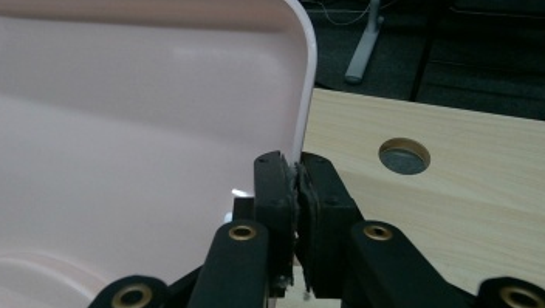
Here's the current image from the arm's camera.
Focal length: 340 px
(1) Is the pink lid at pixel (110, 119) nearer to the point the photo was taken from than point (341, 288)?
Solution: No
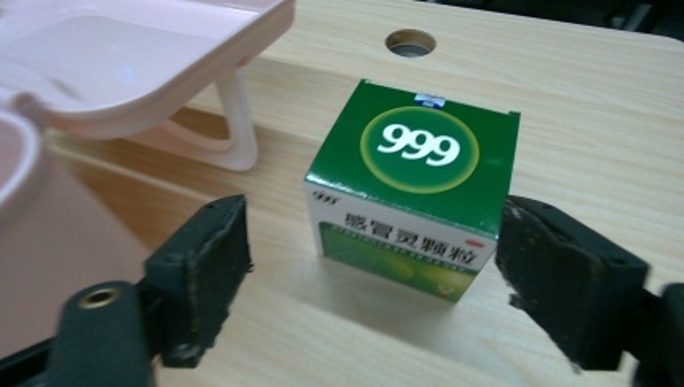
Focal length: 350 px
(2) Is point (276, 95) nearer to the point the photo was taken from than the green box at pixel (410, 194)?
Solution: No
